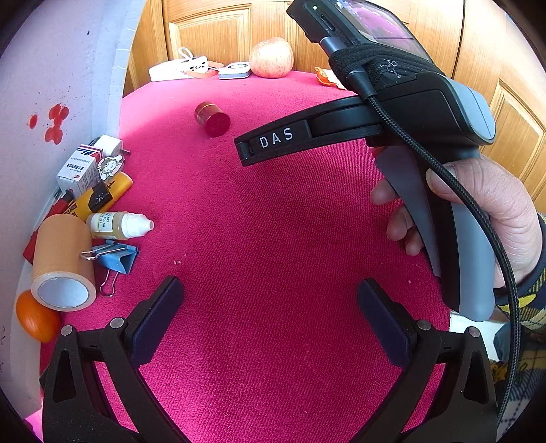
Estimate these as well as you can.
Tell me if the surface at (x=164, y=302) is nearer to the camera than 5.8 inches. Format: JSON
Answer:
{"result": true}
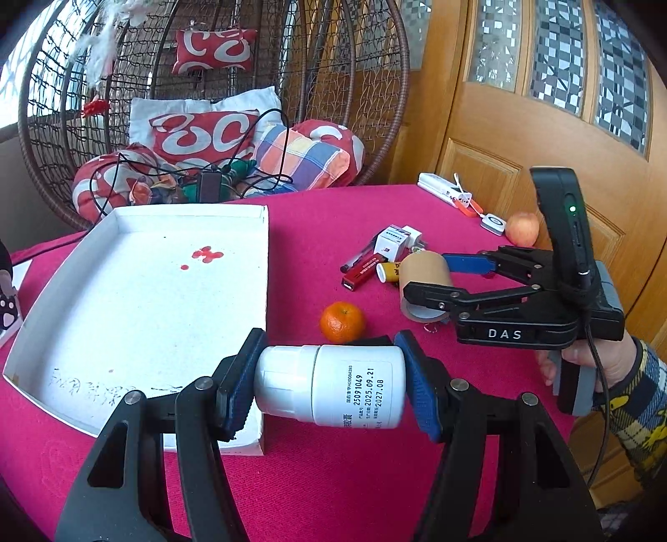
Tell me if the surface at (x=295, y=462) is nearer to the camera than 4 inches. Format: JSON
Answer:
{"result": false}
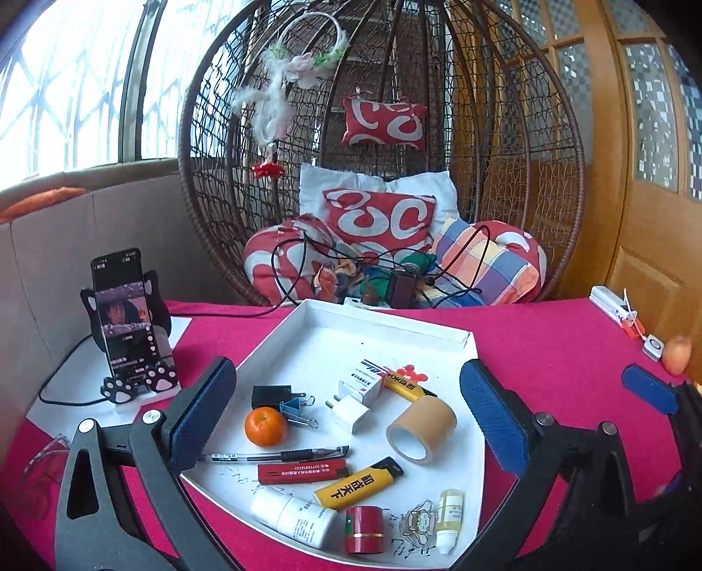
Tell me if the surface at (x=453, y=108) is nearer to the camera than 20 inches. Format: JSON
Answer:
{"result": false}
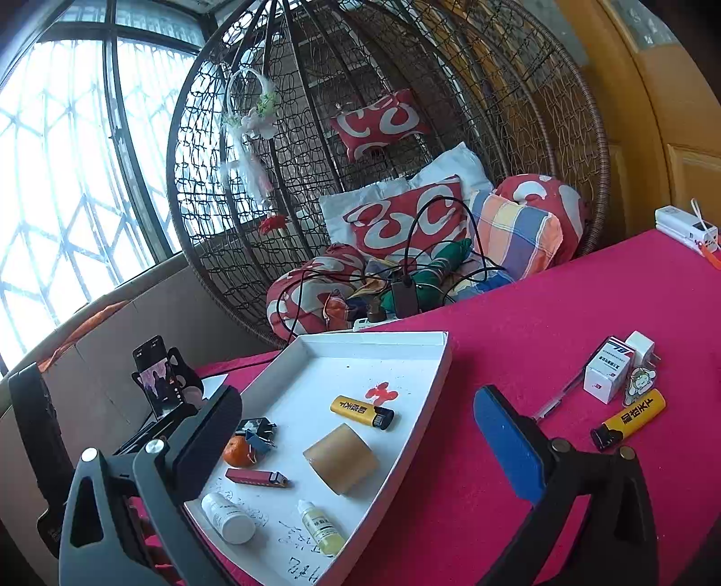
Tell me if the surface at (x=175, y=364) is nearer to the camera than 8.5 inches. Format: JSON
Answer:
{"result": false}
